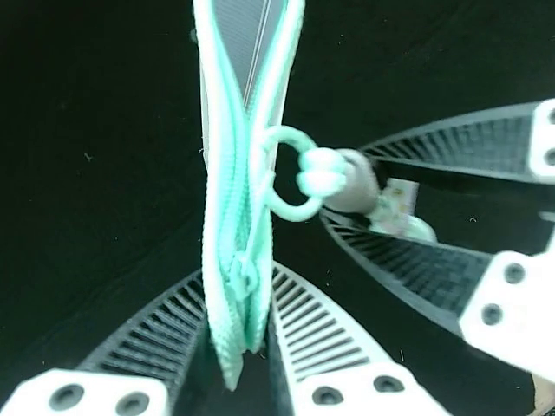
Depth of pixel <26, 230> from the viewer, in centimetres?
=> around 33.5 cm
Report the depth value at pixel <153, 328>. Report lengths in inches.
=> around 3.7 in
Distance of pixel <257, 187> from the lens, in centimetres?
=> around 10.3 cm
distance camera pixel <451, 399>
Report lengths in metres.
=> around 0.265 m
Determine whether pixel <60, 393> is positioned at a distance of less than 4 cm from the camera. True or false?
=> false
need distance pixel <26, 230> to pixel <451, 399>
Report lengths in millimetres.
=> around 356 mm
